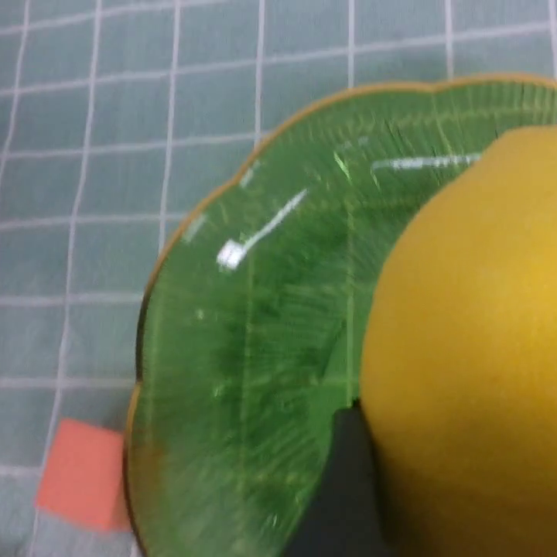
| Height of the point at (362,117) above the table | 4 cm |
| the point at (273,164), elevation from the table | 3 cm |
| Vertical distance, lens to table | 31 cm |
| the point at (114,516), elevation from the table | 3 cm |
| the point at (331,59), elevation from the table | 0 cm |
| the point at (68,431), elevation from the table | 4 cm |
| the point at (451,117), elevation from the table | 4 cm |
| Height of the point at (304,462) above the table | 0 cm |
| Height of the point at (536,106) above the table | 4 cm |
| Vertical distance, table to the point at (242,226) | 2 cm |
